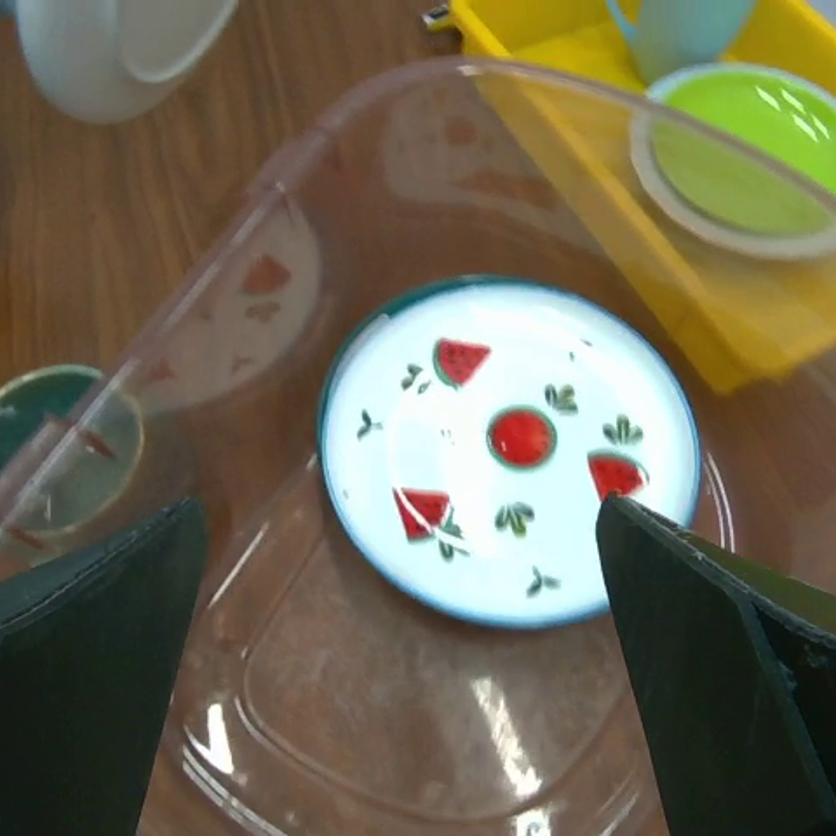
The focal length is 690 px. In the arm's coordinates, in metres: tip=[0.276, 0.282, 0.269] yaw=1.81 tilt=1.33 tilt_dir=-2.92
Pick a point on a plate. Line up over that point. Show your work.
Plate: pixel (493, 404)
Where the gripper would land: (382, 662)
Error right in the image: about 0.061 m
Error up in the image: about 0.136 m
Image right, in the arm's axes = (cos(yaw), sin(yaw)) = (cos(1.81), sin(1.81)) = (-0.237, 0.972)
Image up, in the arm's axes = (-sin(yaw), cos(yaw)) = (-0.972, -0.237)
Move = error right * image right + error up * image up = 0.061 * (-0.237, 0.972) + 0.136 * (-0.972, -0.237) = (-0.147, 0.027) m
New position = tip + move = (0.276, 0.282) + (-0.147, 0.027) = (0.129, 0.309) m
Distance to move = sqrt((-0.147)^2 + 0.027^2) = 0.149 m
Already lined up (within 0.02 m)? 0.149 >= 0.02, so no
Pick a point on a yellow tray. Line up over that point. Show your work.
Yellow tray: pixel (781, 321)
Where the gripper would land: (382, 662)
Error right in the image: about 0.200 m
Error up in the image: about 0.153 m
Image right, in the arm's axes = (cos(yaw), sin(yaw)) = (cos(1.81), sin(1.81)) = (-0.237, 0.972)
Image up, in the arm's axes = (-sin(yaw), cos(yaw)) = (-0.972, -0.237)
Move = error right * image right + error up * image up = 0.200 * (-0.237, 0.972) + 0.153 * (-0.972, -0.237) = (-0.196, 0.158) m
New position = tip + move = (0.276, 0.282) + (-0.196, 0.158) = (0.080, 0.440) m
Distance to move = sqrt((-0.196)^2 + 0.158^2) = 0.252 m
Already lined up (within 0.02 m)? 0.252 >= 0.02, so no
